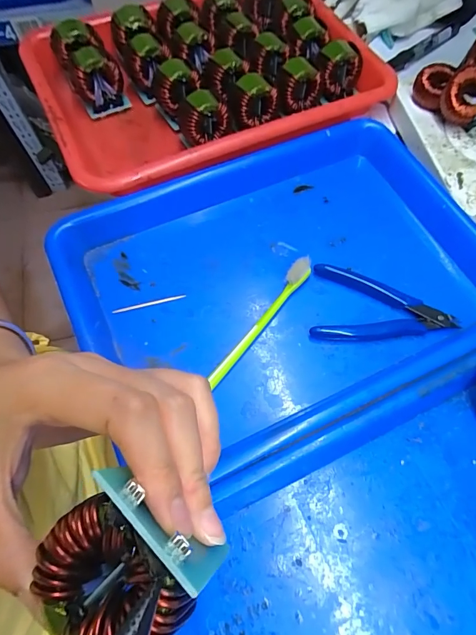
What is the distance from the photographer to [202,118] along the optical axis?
37.9 centimetres

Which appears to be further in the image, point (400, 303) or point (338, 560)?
point (400, 303)

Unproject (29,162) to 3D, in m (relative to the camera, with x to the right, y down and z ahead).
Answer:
(-0.688, -0.503, 1.408)

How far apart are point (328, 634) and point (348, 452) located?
109 mm

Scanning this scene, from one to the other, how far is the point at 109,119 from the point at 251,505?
0.42 m

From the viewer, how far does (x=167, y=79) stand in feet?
1.32

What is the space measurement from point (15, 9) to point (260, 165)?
1044 mm

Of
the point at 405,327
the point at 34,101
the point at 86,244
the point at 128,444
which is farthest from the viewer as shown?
the point at 34,101

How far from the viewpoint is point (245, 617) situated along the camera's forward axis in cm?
20.8

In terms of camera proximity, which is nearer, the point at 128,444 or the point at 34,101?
the point at 128,444

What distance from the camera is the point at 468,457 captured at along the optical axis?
248 millimetres

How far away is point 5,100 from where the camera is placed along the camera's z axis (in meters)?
1.22

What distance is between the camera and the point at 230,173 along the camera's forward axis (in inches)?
14.44

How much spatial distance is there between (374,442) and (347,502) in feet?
0.15

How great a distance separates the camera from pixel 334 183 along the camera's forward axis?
1.275ft

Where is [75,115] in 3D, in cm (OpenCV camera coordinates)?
(-16.8, -20.8, 44.7)

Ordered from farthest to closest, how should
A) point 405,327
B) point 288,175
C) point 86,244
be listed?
point 288,175
point 86,244
point 405,327

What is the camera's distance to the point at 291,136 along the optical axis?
0.39 meters

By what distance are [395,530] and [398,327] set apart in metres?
0.15

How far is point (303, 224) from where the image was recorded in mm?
363

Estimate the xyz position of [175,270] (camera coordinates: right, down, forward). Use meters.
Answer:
(-0.051, -0.036, 0.343)

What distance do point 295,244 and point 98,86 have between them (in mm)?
270

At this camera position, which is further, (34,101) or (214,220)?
(34,101)
